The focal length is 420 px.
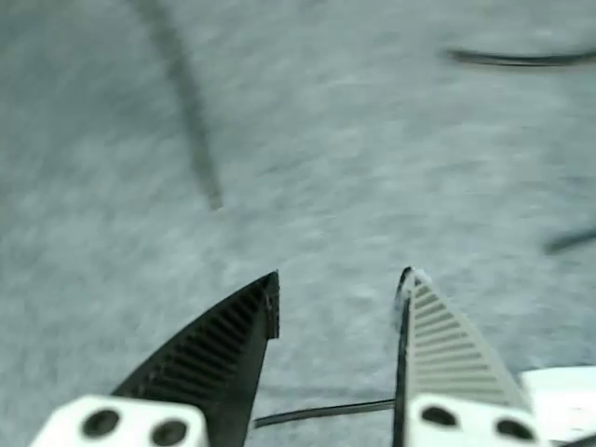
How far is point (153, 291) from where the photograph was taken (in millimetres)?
206

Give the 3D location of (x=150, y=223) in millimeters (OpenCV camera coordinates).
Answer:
(-68, 0, 195)

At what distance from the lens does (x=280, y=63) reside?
169 millimetres

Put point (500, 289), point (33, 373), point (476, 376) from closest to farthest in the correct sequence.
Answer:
point (476, 376), point (500, 289), point (33, 373)

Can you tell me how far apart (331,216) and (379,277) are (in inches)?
1.46

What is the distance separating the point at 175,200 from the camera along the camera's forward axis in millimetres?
190

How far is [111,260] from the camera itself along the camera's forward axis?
0.202m

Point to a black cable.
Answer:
(187, 103)

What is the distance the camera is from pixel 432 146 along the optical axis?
0.175 meters

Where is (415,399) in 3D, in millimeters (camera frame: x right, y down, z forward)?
(22, 32, 78)

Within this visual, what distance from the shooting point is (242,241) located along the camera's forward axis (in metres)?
0.194

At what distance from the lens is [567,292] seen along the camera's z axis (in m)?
0.191

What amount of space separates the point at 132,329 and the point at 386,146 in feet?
0.501

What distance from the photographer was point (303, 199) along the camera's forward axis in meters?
0.186

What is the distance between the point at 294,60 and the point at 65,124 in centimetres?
10.3

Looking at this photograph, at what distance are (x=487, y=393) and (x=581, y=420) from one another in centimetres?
15.3

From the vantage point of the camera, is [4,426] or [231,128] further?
[4,426]

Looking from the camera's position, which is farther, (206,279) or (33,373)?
(33,373)
